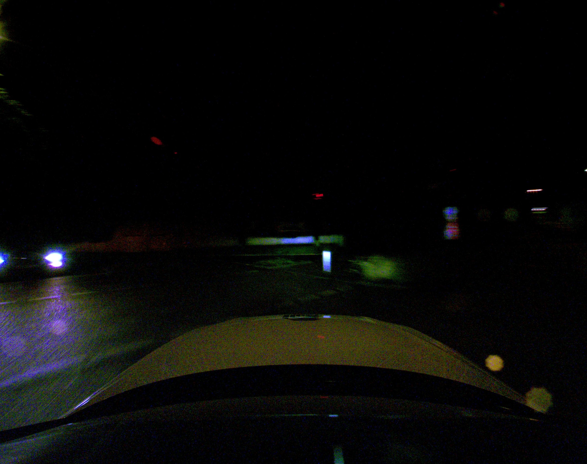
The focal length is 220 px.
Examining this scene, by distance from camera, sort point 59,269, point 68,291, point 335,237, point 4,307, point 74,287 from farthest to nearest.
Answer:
point 335,237
point 59,269
point 74,287
point 68,291
point 4,307

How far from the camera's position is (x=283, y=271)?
880 centimetres

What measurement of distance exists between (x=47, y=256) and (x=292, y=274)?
29.3ft

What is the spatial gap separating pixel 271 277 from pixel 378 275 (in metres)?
3.53

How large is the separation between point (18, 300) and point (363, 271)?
31.8 feet

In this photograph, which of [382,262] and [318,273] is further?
[318,273]

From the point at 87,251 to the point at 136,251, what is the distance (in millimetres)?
5231

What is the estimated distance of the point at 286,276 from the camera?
7.73 metres

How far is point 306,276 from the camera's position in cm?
777

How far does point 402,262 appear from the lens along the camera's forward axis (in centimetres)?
648

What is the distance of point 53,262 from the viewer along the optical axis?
8044 mm

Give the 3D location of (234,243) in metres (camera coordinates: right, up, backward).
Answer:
(-7.72, -1.50, -26.85)

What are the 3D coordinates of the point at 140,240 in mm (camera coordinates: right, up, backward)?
(-18907, -1197, -26425)

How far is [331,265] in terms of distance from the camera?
32.5 feet

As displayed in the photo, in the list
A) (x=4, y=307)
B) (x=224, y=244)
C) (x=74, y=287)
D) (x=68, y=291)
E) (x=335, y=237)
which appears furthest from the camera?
(x=335, y=237)

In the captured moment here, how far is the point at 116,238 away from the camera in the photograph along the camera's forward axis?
2623cm

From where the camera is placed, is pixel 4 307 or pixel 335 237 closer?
pixel 4 307

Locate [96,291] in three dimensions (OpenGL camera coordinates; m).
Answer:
(-5.68, -1.68, -6.21)

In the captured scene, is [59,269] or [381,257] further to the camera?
[59,269]

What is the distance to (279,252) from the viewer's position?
15.7m

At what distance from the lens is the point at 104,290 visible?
6322 mm

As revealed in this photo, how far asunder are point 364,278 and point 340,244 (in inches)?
979

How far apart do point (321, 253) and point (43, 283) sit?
13.1 metres
